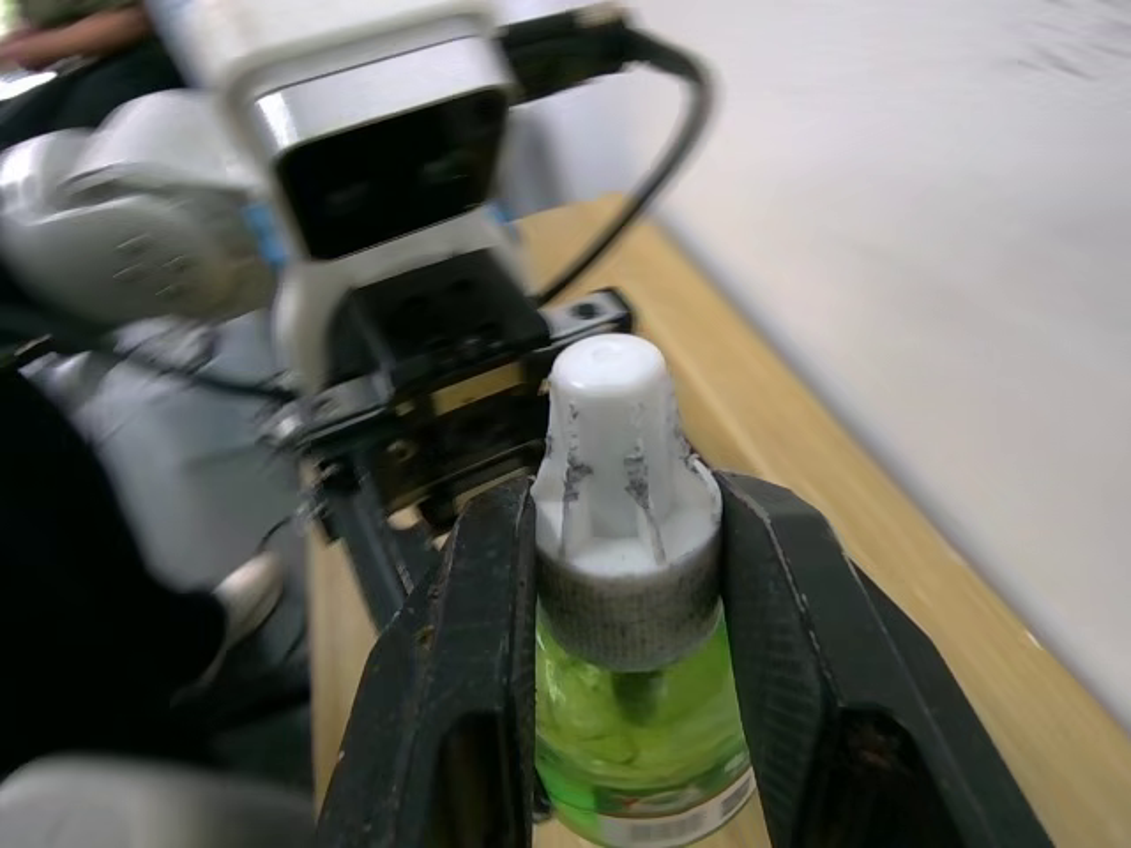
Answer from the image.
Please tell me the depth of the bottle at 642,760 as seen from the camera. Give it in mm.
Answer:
Maybe 98 millimetres.
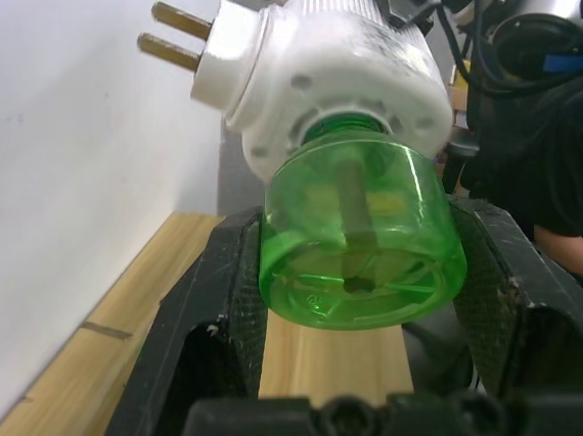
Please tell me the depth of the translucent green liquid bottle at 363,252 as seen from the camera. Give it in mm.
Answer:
Maybe 75 millimetres.
